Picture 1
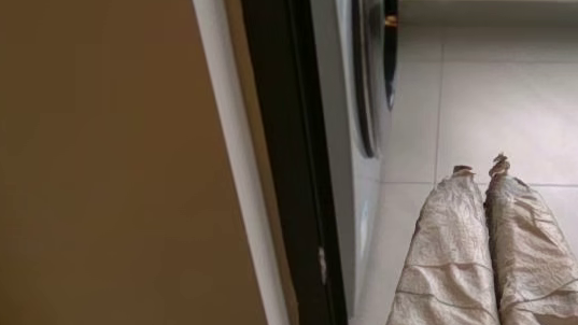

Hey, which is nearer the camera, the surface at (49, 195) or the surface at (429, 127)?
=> The surface at (49, 195)
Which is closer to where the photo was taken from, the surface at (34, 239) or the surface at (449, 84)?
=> The surface at (34, 239)
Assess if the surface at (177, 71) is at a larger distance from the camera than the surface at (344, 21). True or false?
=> False
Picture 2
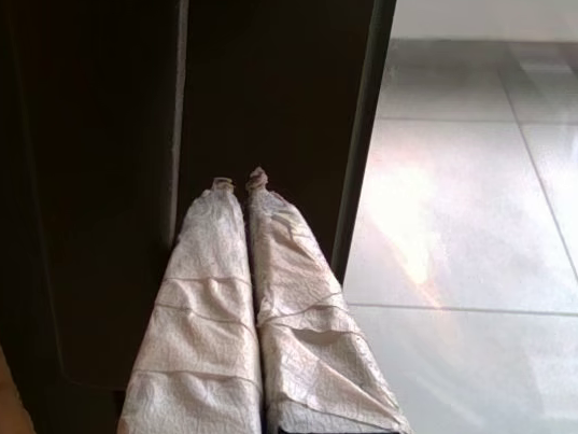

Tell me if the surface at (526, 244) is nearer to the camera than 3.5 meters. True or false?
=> True
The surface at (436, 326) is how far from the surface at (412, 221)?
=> 0.327 meters
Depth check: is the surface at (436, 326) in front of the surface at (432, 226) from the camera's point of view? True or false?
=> True
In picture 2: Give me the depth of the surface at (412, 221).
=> 1.758 meters
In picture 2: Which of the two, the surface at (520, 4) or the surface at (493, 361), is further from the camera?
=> The surface at (520, 4)
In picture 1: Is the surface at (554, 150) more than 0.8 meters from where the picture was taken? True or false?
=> True
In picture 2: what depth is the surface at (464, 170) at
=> 1.903 meters
